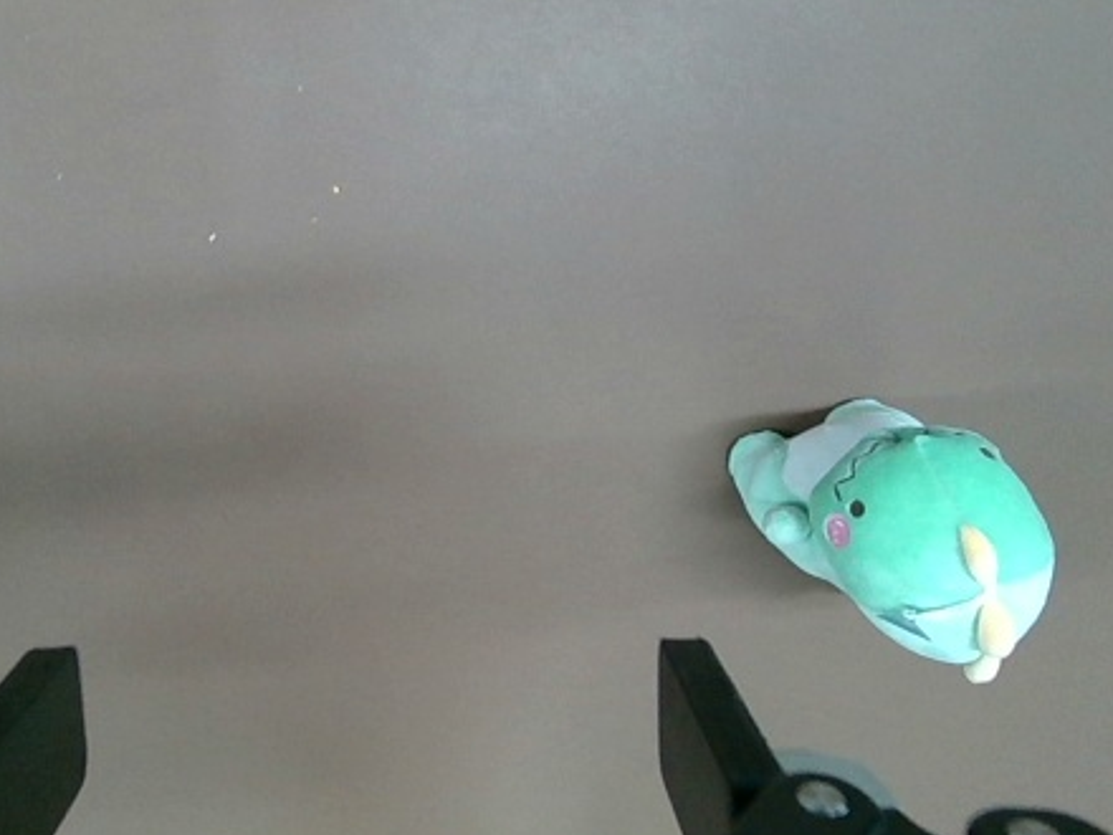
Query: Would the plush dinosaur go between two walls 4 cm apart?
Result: No.
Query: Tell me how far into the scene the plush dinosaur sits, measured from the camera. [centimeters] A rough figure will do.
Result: 44
